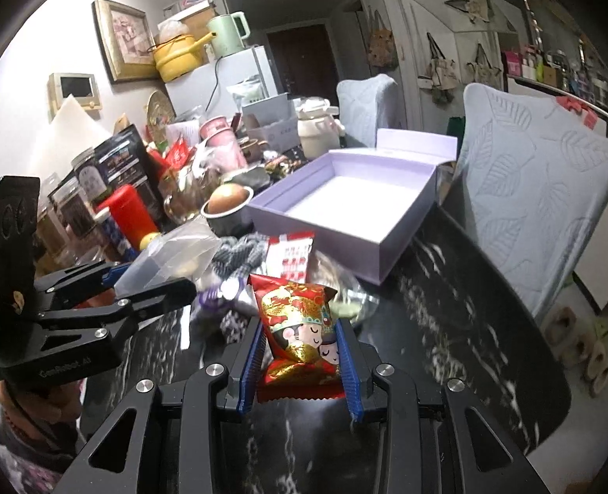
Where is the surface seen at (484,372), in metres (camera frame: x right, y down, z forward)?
(0.162, 0.108, 0.147)

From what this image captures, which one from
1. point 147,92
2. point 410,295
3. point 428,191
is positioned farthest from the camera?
point 147,92

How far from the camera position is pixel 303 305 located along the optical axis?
0.352ft

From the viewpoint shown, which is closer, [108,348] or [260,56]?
[108,348]

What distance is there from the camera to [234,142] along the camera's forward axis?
1.827 ft

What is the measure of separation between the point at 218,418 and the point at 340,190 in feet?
1.376

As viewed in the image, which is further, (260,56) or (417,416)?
(260,56)

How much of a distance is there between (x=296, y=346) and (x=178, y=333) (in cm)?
24.1

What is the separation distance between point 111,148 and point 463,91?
2.466 metres

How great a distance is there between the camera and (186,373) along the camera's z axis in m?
0.217

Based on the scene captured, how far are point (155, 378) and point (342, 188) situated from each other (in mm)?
429

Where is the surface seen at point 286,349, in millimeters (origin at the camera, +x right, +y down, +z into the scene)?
(-7, 43, 95)

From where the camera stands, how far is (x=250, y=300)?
22.4 cm

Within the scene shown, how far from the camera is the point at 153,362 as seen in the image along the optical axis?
9.16 inches

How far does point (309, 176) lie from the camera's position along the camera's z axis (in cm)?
43.9

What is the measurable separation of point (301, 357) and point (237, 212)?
314 mm

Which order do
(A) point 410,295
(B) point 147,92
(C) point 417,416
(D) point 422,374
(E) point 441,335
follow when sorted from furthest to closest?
(B) point 147,92, (A) point 410,295, (E) point 441,335, (D) point 422,374, (C) point 417,416

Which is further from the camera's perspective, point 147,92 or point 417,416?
point 147,92

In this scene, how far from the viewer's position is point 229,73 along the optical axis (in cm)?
87.1

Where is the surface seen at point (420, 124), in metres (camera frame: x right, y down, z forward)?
(0.997, -1.062, 1.711)

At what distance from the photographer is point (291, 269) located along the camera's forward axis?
0.811ft

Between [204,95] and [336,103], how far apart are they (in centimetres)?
311.9

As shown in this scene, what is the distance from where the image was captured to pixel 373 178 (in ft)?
1.413
